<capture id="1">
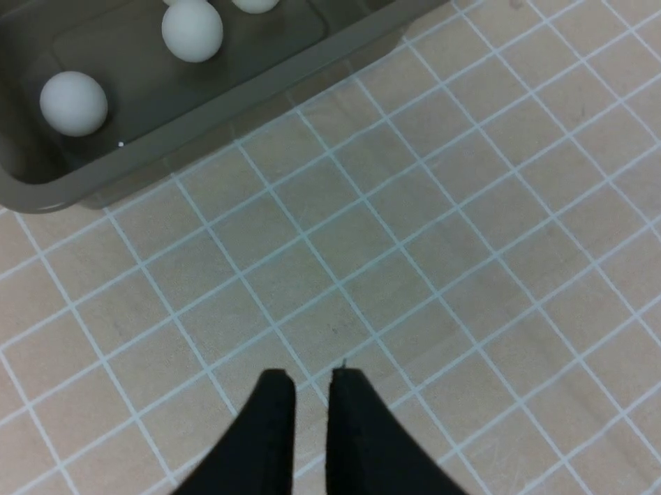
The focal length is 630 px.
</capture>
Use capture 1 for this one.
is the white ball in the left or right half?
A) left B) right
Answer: A)
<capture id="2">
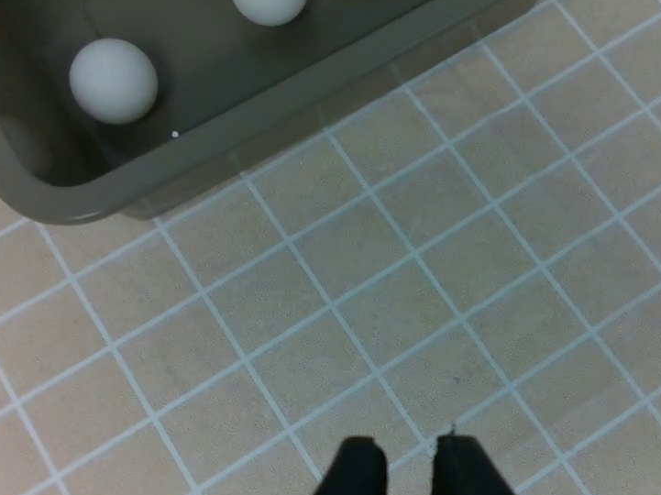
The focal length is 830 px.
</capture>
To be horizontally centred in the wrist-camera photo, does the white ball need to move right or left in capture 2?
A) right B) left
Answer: A)
